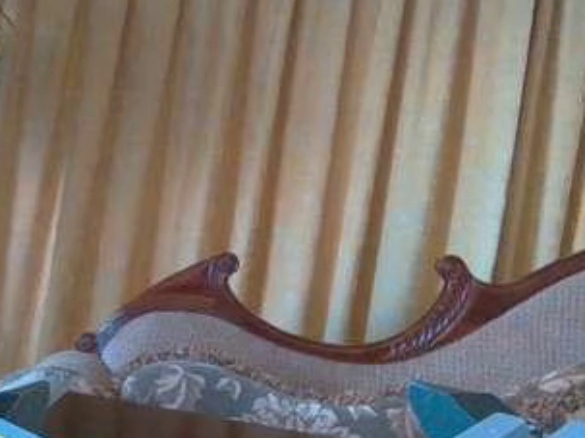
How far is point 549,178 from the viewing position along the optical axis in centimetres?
252.6

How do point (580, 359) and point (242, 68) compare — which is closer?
point (580, 359)

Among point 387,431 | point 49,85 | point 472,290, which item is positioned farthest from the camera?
point 49,85

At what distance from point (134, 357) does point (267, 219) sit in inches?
32.24

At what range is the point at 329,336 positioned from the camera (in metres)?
2.458

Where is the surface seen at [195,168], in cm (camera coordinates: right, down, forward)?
(-31.5, -16.2, 244.6)

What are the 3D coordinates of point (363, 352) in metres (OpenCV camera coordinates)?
(0.172, 0.332, 1.931)

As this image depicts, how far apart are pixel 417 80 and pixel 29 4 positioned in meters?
1.282

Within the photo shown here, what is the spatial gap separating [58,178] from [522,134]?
4.885 ft

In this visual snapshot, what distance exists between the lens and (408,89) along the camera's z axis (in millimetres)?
2476

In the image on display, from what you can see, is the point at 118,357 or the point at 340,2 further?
the point at 340,2

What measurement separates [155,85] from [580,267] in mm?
1355

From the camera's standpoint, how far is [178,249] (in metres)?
2.440

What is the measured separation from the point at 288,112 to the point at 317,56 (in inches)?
7.89

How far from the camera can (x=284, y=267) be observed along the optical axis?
2.460m

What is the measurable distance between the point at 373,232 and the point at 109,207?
85.7cm

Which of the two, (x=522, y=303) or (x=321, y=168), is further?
(x=321, y=168)

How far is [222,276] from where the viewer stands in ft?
6.301

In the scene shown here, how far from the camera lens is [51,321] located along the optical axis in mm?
2432

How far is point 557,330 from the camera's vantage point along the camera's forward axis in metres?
1.913

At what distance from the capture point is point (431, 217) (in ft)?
8.132

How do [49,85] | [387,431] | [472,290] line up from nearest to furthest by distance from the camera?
1. [387,431]
2. [472,290]
3. [49,85]

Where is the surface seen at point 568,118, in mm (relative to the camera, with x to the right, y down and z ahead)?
(860, -317, 2527)
